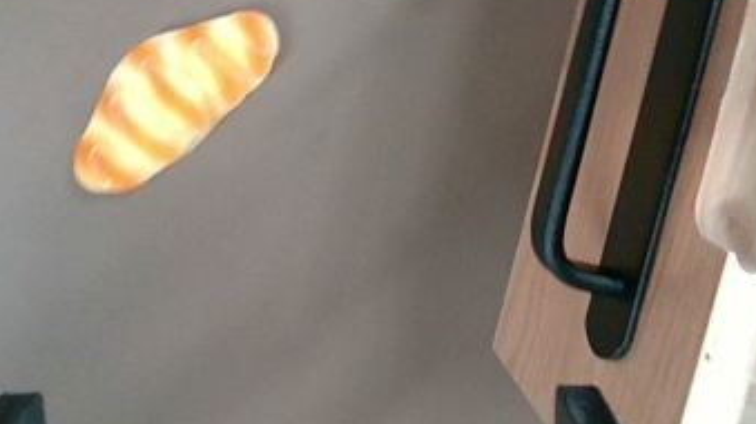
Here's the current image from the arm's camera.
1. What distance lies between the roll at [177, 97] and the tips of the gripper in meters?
The roll at [177, 97] is 0.328 m away.
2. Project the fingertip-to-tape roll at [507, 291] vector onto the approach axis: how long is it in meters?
No tape roll in view, so I can't say.
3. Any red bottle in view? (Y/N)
N
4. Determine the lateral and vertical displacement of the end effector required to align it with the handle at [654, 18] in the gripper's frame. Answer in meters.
That's 0.114 m right and 0.052 m up.
